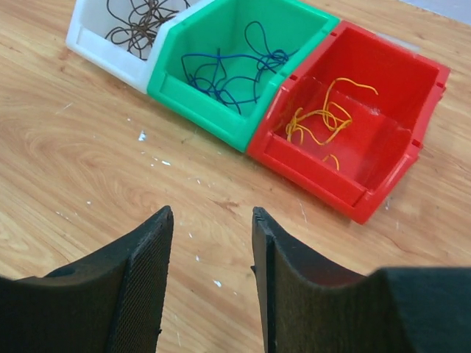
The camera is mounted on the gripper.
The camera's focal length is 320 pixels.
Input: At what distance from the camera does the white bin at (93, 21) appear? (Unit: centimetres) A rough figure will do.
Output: ~35 cm
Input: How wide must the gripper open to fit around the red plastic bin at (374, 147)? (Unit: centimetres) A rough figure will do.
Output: ~12 cm
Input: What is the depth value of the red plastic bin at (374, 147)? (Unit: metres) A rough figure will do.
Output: ~0.34 m
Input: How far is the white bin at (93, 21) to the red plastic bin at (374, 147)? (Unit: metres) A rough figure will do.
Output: ~0.34 m
